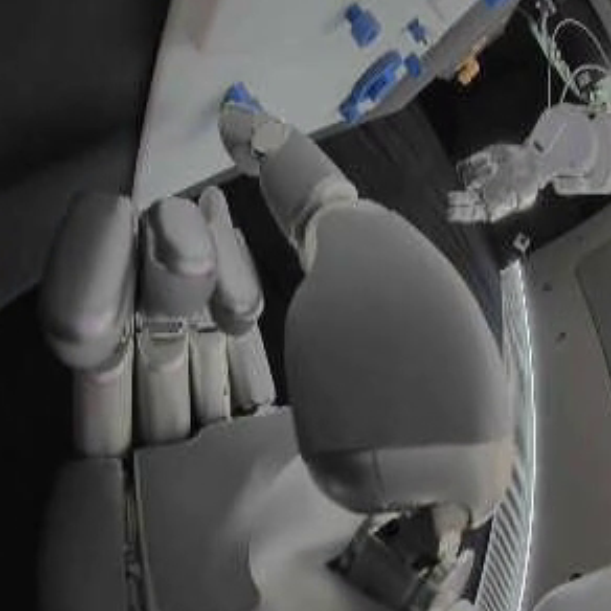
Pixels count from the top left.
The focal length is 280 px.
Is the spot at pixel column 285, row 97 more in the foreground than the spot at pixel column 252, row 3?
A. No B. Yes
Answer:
A
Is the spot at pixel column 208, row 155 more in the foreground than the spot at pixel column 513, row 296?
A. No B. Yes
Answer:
B
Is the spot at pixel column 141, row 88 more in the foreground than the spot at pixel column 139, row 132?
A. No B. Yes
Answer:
B
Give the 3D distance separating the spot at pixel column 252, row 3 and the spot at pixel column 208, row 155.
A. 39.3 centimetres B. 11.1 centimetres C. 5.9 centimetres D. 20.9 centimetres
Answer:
B
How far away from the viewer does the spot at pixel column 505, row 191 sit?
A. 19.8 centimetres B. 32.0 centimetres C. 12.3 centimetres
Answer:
B
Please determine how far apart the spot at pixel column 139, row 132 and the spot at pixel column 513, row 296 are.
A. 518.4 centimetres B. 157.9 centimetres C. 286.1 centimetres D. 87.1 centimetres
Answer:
C
